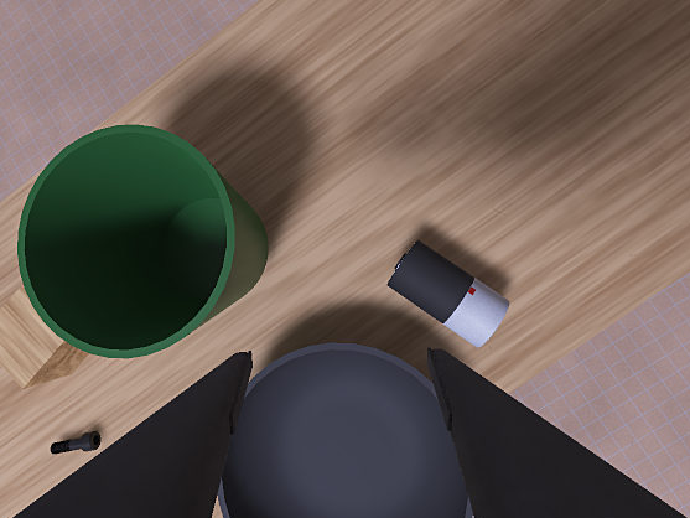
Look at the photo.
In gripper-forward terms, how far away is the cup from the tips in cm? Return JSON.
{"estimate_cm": 11.6}

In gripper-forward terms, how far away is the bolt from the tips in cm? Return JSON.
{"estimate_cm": 9.8}

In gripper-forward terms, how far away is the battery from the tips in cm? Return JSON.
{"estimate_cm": 8.6}

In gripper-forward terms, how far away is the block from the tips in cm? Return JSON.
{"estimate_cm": 9.5}

